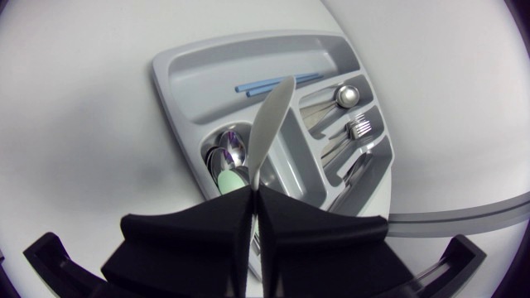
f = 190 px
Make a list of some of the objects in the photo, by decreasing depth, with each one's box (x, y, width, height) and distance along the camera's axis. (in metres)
silver metal fork: [321, 113, 51, 53], 0.333 m
silver metal spoon: [301, 85, 59, 44], 0.324 m
blue chopstick: [246, 74, 77, 23], 0.230 m
blue chopstick: [235, 73, 83, 20], 0.221 m
gray cutlery tray: [152, 31, 241, 184], 0.194 m
silver metal spoon: [219, 130, 28, 36], 0.176 m
silver metal spoon: [207, 147, 29, 37], 0.171 m

